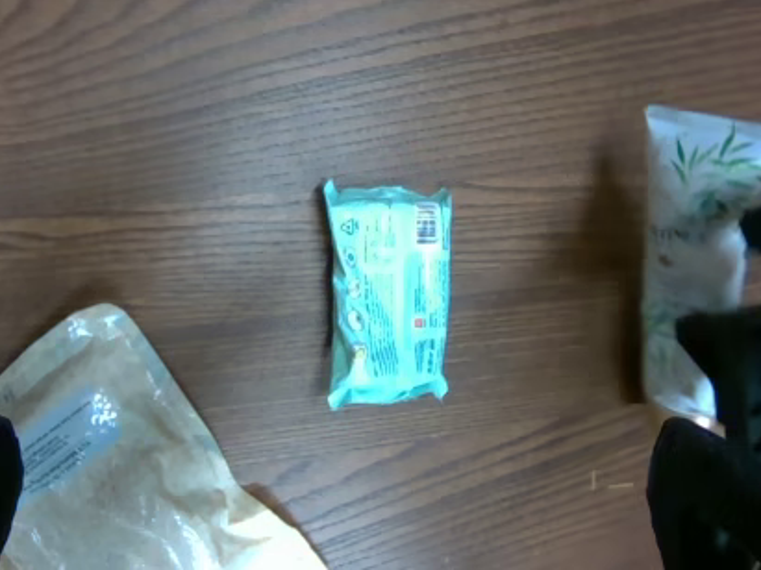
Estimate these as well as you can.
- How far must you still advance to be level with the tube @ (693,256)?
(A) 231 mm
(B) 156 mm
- (A)
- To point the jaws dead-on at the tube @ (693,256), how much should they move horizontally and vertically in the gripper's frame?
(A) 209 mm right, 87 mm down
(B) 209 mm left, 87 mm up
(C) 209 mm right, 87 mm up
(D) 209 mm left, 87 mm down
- (A)
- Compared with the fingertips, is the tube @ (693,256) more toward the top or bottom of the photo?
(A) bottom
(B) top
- (B)
